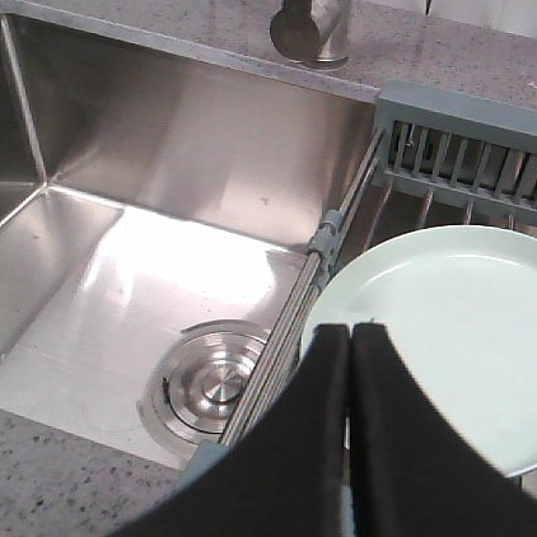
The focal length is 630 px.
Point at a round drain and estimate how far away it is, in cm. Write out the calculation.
Position in the image: (196, 383)
Edges: (166, 446), (228, 321)
Apparent size = √((228 - 166)² + (446 - 321)²) = 140 px
Real size ≈ 12.3 cm
Depth = focal length × real size / apparent size = 630 × 12.3 / 140 = 55.4 cm
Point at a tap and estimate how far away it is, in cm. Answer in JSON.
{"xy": [309, 28], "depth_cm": 47.4}
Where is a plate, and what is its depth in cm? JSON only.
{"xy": [504, 330], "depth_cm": 38.9}
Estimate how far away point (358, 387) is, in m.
0.093
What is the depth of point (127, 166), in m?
0.643
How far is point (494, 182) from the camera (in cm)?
53.0
